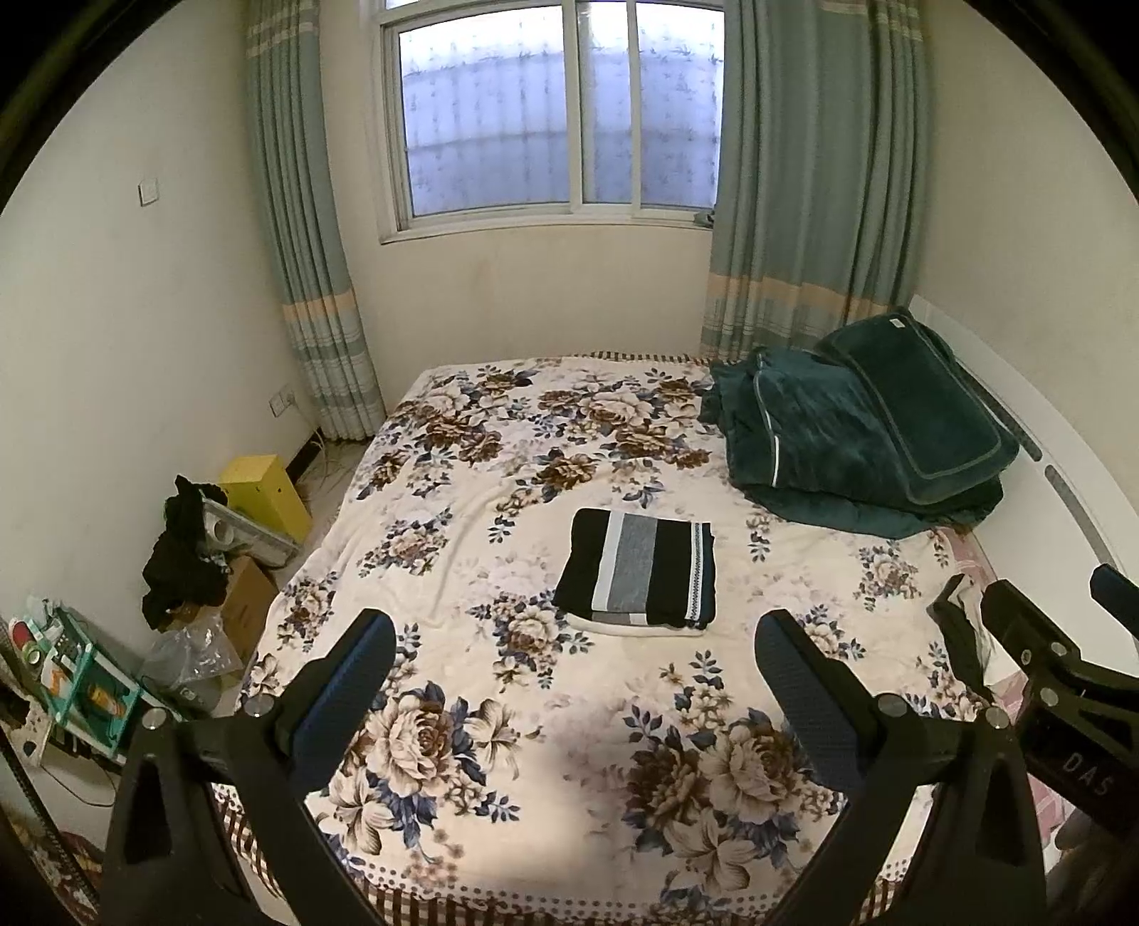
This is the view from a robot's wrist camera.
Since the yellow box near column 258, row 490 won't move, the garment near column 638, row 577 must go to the left in the image to meet it.
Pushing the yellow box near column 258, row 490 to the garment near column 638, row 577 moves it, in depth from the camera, closer
